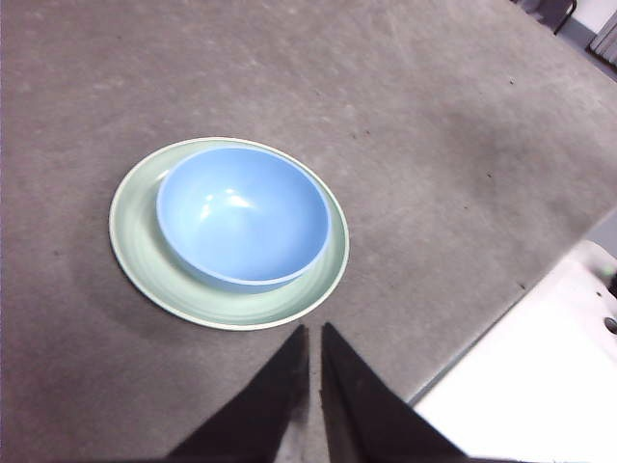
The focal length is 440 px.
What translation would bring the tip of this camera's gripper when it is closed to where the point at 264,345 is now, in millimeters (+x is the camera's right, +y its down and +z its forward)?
(-42, 61, 225)

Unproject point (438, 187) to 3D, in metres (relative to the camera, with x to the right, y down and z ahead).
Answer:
(0.145, -0.053, 0.520)

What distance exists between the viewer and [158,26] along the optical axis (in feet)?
1.80

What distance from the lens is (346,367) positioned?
0.10 m

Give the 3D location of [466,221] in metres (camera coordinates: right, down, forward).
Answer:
(0.171, -0.012, 0.499)

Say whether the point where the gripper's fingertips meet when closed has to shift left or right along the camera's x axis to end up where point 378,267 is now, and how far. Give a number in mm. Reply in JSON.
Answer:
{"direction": "right", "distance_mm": 60}

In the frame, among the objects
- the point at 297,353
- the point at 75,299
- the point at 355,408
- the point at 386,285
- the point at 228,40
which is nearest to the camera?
the point at 355,408

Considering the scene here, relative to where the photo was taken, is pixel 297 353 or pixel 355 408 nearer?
pixel 355 408

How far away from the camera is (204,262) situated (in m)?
0.36

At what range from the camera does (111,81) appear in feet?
1.54

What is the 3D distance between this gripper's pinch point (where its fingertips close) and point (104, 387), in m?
0.24

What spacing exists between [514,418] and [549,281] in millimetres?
173

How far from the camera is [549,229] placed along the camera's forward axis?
1.754ft

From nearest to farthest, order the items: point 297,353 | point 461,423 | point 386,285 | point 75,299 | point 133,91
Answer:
point 297,353, point 75,299, point 461,423, point 386,285, point 133,91

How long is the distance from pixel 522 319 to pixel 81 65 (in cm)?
52.7

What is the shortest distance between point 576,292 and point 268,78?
1.425 ft

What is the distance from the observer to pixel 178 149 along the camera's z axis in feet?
1.34

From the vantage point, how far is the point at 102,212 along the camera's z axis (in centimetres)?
37.6

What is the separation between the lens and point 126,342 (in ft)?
1.04

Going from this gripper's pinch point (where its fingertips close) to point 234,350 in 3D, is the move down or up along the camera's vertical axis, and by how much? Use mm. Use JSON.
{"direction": "down", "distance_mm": 62}

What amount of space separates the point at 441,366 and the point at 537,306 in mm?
144

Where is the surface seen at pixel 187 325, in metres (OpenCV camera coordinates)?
(-0.099, 0.072, 0.339)

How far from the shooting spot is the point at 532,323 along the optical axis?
435 mm

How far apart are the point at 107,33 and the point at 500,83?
58.5 centimetres

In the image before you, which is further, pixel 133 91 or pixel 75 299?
pixel 133 91

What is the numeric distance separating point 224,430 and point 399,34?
29.77 inches

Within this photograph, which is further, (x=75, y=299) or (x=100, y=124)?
(x=100, y=124)
